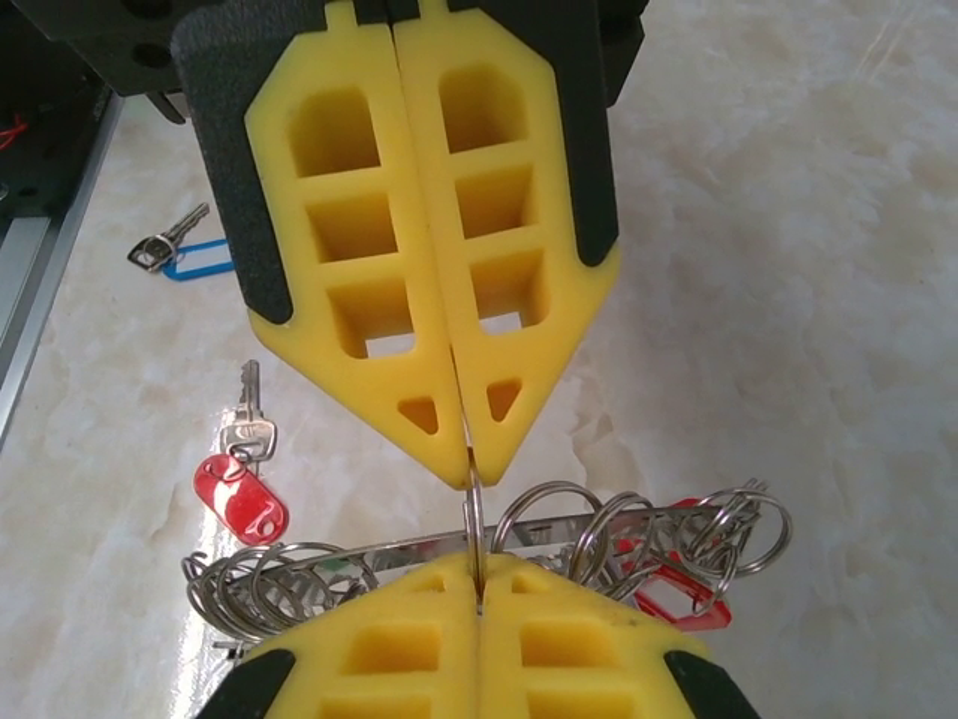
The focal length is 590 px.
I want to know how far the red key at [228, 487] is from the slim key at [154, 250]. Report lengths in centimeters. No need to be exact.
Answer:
15 centimeters.
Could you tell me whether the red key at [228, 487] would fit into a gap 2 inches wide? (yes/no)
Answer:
Yes.
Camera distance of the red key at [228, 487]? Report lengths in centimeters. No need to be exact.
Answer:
26 centimeters.
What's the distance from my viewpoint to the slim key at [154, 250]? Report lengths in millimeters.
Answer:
319 millimeters.
